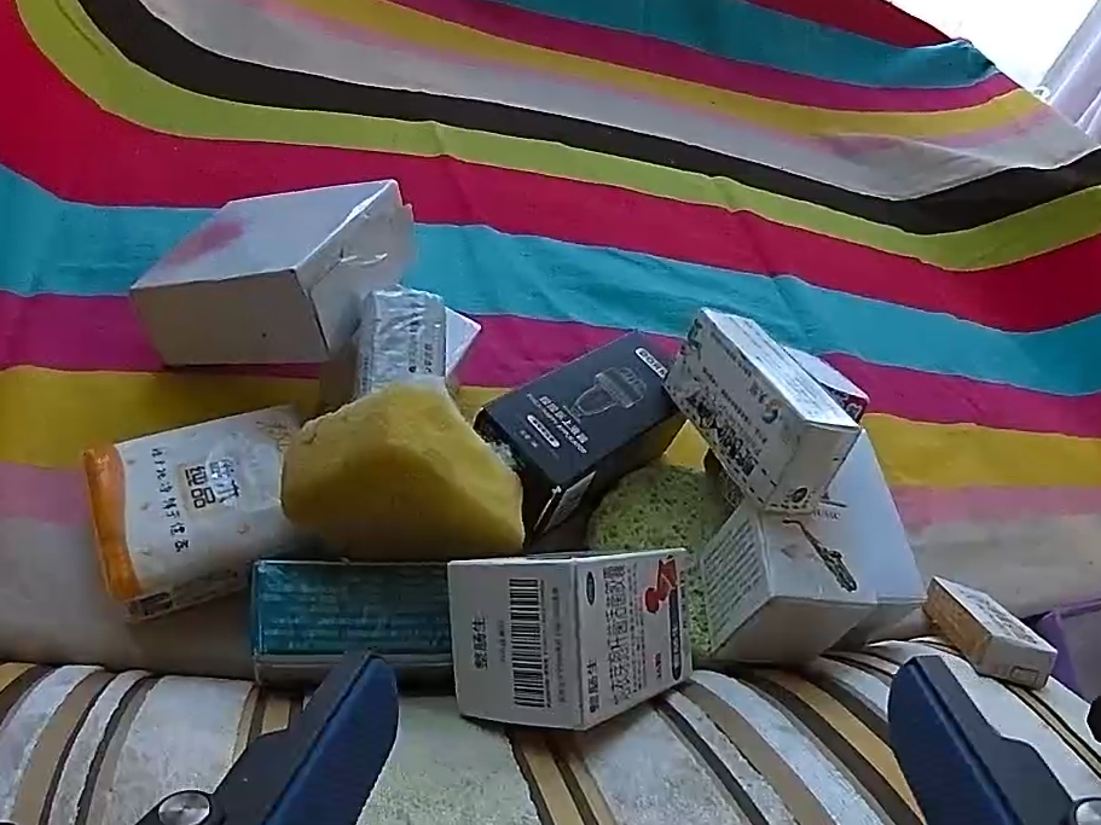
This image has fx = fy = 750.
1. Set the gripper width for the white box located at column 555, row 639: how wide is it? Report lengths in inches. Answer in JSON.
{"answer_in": 1.6}
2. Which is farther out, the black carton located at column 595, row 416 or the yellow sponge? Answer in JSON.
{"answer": "black carton"}
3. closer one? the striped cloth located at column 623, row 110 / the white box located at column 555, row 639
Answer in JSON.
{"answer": "white box"}
